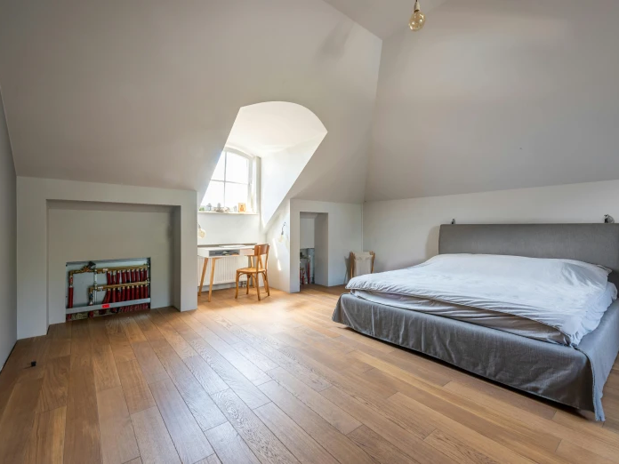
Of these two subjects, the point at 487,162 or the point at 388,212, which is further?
the point at 388,212

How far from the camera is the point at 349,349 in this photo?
2625mm

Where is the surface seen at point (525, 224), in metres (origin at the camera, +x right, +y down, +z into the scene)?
(2.75, -0.10, 3.68)

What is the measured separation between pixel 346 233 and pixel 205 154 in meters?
3.04

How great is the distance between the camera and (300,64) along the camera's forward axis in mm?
2768

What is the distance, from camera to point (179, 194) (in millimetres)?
3753

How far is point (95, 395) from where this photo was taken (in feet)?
6.33

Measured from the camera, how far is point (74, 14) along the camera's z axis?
1.94m

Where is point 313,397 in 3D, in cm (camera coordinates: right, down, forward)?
(3, 106, 188)

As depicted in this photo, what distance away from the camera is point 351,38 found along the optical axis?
2.78m

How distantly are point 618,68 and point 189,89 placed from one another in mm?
3590

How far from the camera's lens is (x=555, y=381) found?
1.78 m

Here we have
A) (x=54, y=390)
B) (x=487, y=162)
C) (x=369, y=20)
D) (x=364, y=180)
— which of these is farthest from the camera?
(x=364, y=180)

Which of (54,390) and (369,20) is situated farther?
(369,20)

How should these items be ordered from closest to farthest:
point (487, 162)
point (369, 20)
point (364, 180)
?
point (369, 20)
point (487, 162)
point (364, 180)

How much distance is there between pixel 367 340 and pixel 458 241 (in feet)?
7.38

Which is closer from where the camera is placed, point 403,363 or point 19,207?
point 403,363

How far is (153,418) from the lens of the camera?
1.69 metres

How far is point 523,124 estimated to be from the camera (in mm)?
3084

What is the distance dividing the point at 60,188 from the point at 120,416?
2519 millimetres

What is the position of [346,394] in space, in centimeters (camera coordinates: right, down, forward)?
(24, 106, 191)

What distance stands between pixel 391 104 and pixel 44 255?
4159mm

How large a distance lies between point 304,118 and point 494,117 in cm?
211
